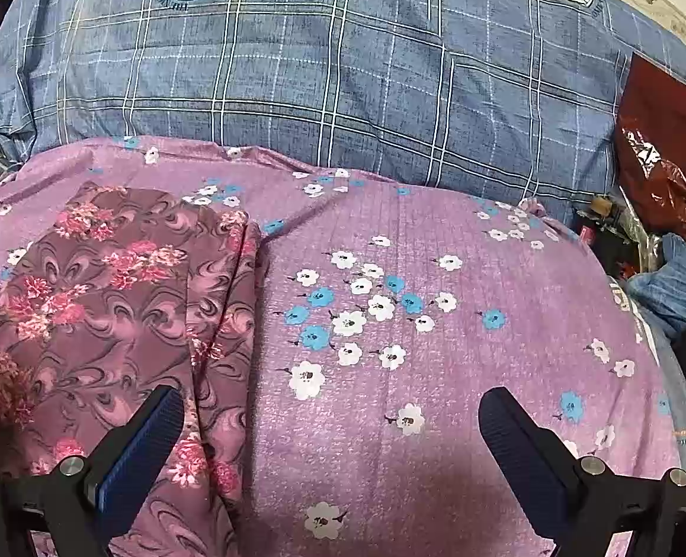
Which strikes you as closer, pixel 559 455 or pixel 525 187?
pixel 559 455

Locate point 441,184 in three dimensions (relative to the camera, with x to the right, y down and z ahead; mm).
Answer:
(133, -126, 468)

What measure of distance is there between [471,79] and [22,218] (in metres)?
0.594

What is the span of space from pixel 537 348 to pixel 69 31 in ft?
2.558

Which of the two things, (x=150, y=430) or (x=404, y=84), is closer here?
(x=150, y=430)

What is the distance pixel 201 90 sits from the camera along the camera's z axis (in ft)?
1.400

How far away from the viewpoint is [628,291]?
35.5cm

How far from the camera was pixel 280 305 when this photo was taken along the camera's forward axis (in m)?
0.268

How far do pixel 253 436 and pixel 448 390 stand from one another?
0.129 meters

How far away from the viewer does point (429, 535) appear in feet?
0.532

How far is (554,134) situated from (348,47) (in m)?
0.309

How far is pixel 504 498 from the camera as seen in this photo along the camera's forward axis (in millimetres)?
177

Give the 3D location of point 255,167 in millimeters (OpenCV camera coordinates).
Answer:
(-116, -148, 458)

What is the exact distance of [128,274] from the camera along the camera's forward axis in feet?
0.742

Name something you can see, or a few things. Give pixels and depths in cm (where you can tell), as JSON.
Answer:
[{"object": "dark red plastic bag", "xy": [677, 155]}, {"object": "blue plaid quilt", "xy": [321, 74], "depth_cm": 41.8}]

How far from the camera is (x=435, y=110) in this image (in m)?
0.423

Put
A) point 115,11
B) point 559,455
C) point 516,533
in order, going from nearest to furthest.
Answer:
point 559,455 < point 516,533 < point 115,11

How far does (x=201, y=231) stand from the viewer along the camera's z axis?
0.863 feet
